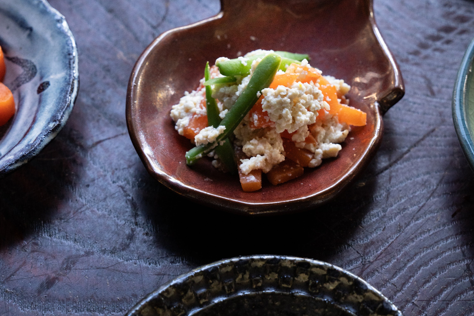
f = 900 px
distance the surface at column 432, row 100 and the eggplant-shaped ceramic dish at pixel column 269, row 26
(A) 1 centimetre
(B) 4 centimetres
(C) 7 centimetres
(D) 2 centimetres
(C) 7 centimetres
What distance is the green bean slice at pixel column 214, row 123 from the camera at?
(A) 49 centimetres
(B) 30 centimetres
(B) 30 centimetres
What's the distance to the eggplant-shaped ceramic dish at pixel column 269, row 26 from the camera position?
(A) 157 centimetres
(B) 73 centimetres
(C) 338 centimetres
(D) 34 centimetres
(D) 34 centimetres
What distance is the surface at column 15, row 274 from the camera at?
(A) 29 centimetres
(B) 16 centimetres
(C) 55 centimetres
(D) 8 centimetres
(A) 29 centimetres
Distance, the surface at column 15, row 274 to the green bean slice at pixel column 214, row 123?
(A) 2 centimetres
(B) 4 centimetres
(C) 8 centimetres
(C) 8 centimetres
